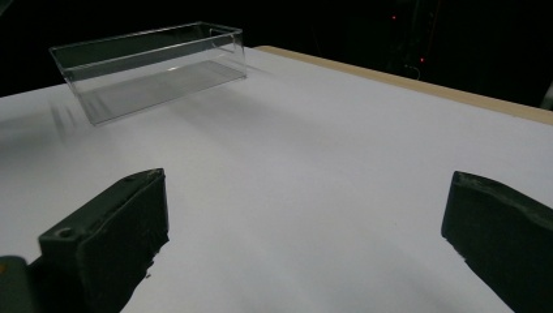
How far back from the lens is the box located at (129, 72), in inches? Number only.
14.4

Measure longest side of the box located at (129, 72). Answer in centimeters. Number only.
25.0

